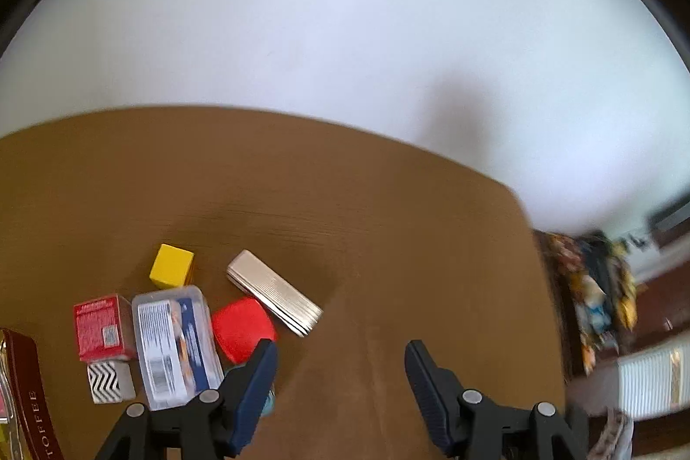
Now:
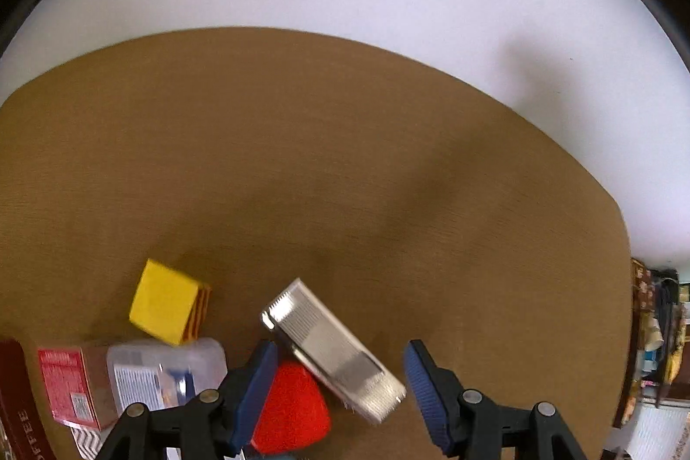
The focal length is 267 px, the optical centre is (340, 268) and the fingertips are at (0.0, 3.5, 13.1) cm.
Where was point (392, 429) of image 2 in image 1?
[322, 343]
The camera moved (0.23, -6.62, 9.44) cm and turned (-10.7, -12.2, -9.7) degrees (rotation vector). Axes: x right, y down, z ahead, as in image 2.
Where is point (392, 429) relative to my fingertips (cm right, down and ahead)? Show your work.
Match in image 1: (322, 343)
Lens distortion: too large to triangulate
Depth ≈ 15.4 cm
Right of the camera ≈ 3.5 cm
Down from the camera ≈ 10.8 cm
Offset = (right, down, depth) − fingertips = (3.5, 10.8, 15.4) − (0.0, 3.5, 13.1) = (3.5, 7.3, 2.3) cm
Between the fingers? no
